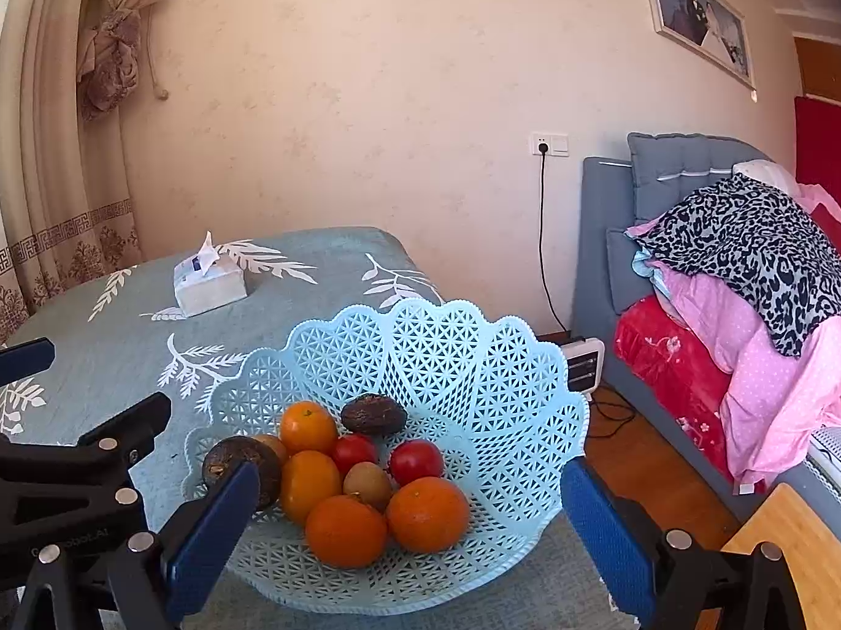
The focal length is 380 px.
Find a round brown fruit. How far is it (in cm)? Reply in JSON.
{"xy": [367, 481], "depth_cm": 18.5}
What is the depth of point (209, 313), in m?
0.435
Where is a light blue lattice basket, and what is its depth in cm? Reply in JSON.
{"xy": [483, 390], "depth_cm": 24.2}
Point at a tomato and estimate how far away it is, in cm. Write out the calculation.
Pixel: (415, 459)
Endpoints: (389, 467), (440, 454)
Size in the image = sqrt((440 - 389)**2 + (467 - 454)**2) = 53 px
True size ~ 2.8 cm
Distance from the camera = focal length * true size / size in the image = 380 * 2.8 / 53 = 20.1 cm
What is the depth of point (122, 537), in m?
0.076
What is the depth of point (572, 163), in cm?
127.5
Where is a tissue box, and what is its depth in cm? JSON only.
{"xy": [200, 290], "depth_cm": 42.8}
